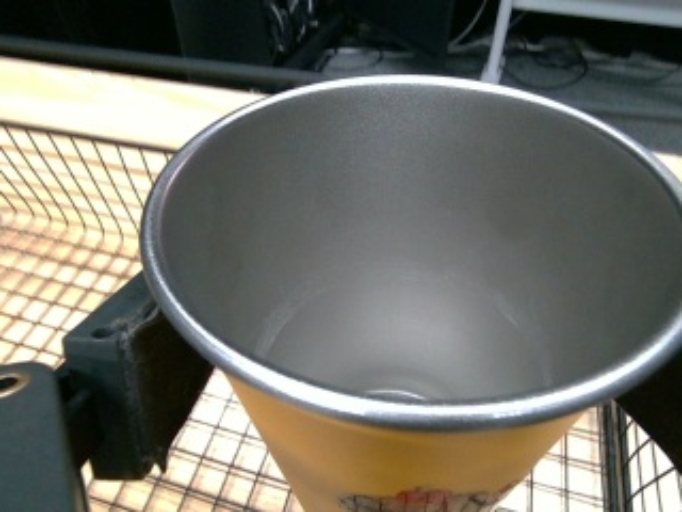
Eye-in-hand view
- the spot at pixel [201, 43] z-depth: 137.4 cm.
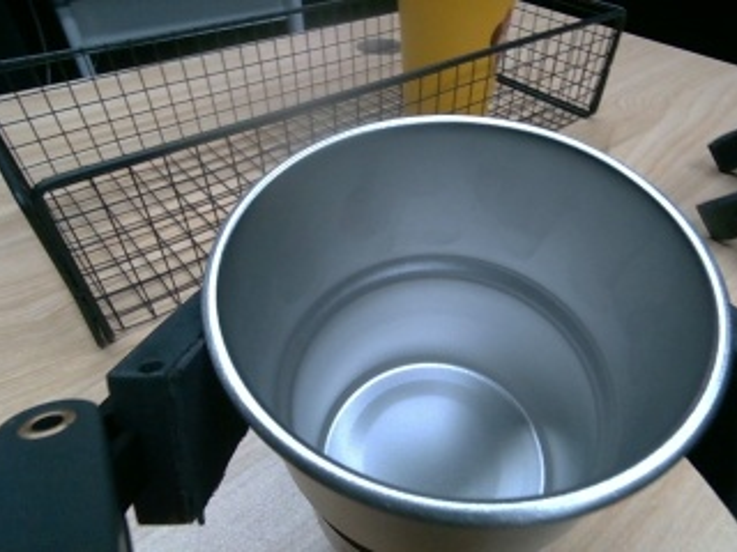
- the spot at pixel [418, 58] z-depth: 32.0 cm.
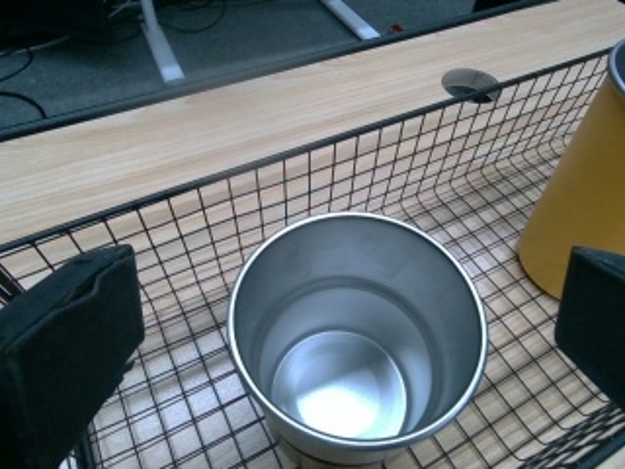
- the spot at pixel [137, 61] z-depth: 145.4 cm.
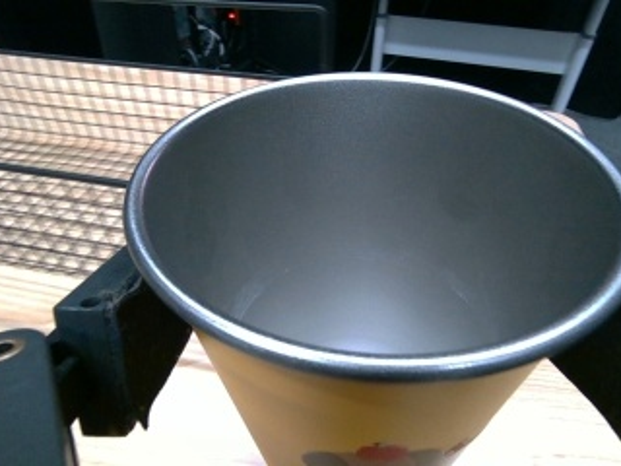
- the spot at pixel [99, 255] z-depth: 26.3 cm.
